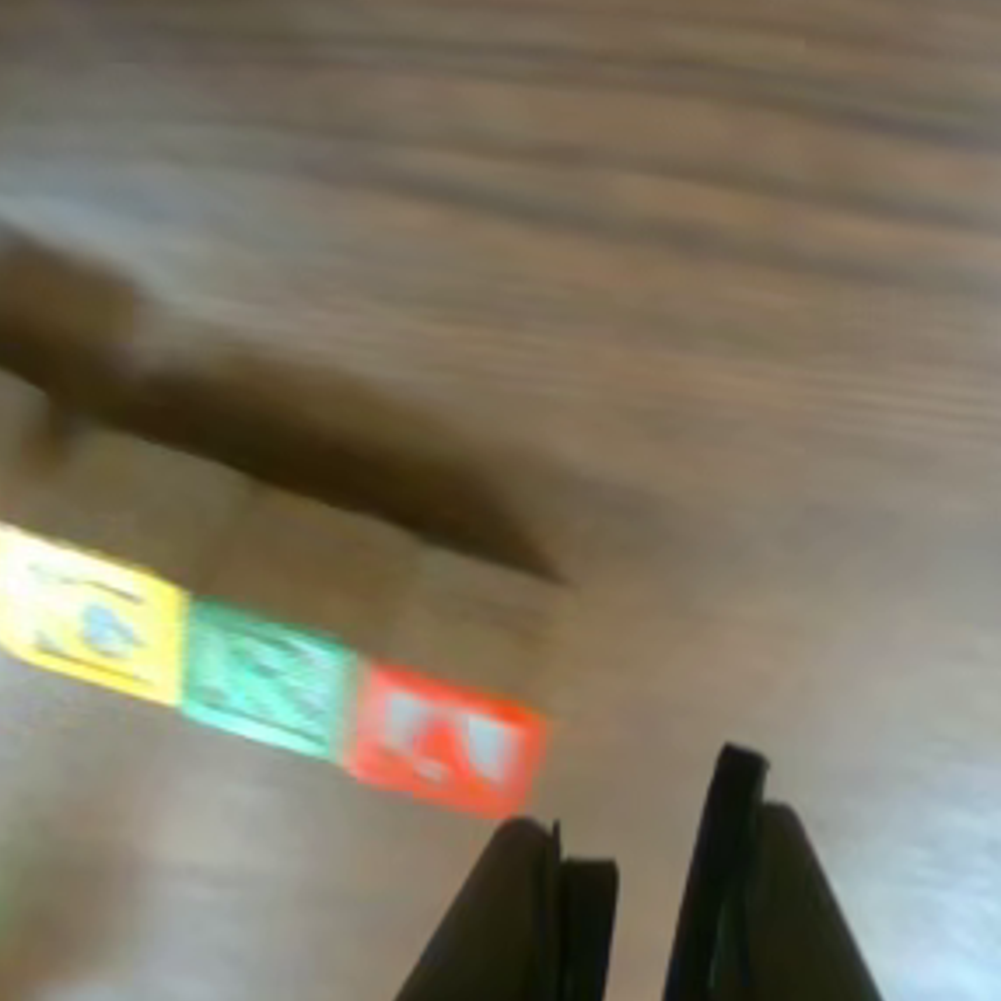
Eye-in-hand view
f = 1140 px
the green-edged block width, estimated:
28 millimeters
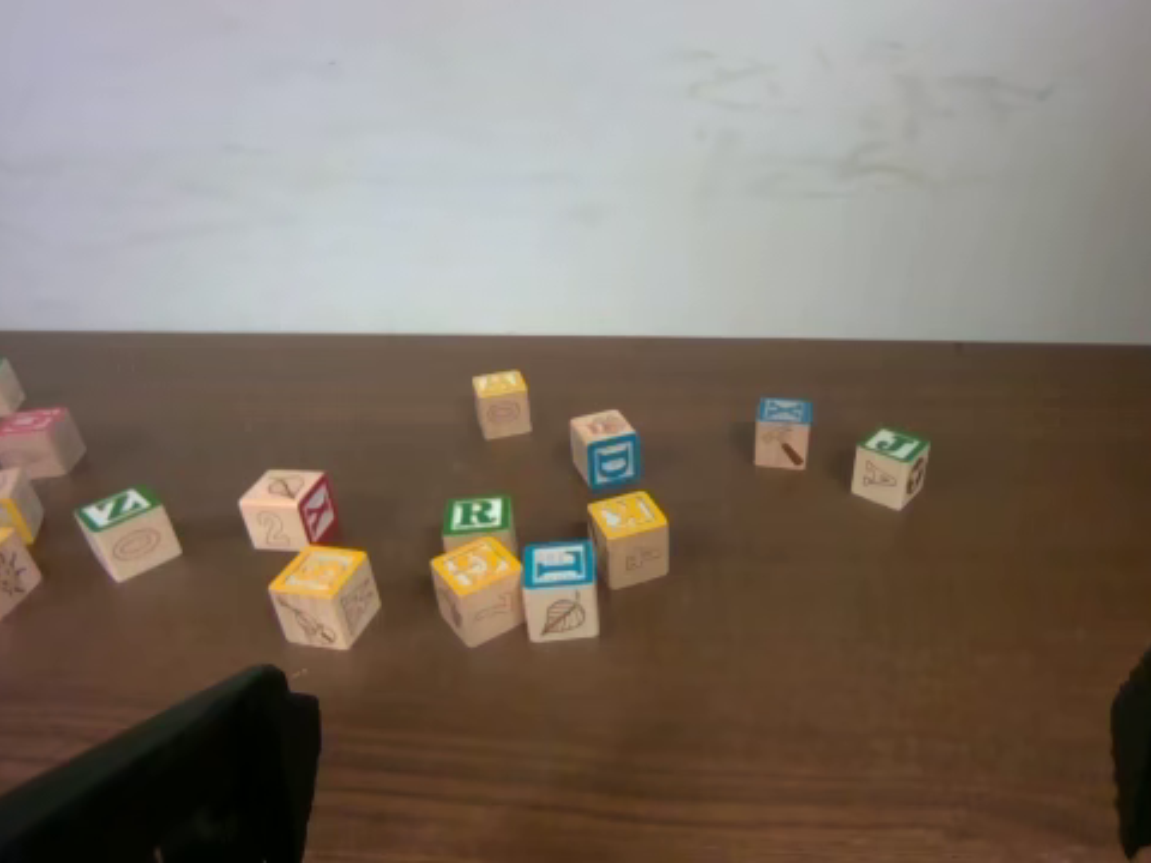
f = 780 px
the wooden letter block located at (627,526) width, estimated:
34 millimeters
